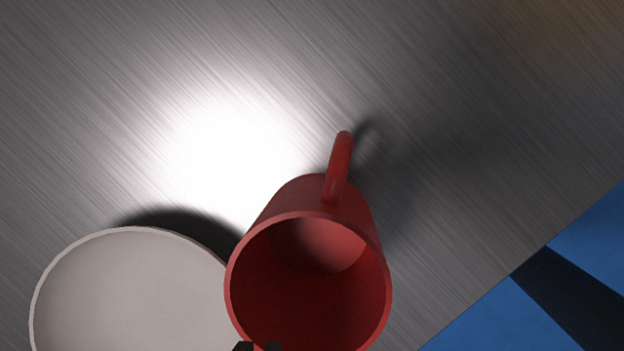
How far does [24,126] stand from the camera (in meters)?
0.316

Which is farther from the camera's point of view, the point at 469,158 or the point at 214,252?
the point at 214,252

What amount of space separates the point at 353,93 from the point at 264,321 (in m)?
0.164

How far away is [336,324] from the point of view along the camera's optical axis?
241mm

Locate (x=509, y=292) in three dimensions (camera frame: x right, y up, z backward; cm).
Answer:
(54.7, -32.3, -116.2)

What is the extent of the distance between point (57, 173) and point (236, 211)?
141 millimetres

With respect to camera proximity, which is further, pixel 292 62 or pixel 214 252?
pixel 214 252

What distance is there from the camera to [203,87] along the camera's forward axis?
303 millimetres

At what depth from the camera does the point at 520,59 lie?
287 mm

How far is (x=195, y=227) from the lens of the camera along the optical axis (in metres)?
0.321

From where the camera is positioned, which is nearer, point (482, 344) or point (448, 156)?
point (448, 156)

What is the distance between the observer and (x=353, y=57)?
0.293 metres

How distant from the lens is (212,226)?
1.049 ft

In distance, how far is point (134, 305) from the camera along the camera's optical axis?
330 mm

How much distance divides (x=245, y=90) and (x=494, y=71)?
175 mm

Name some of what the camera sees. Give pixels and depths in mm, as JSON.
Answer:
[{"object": "bowl", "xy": [133, 295], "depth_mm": 329}, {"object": "mug", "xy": [311, 266], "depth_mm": 316}]

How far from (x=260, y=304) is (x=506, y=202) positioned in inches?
7.45

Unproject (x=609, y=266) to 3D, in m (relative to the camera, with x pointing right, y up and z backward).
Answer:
(0.806, -0.247, -1.133)
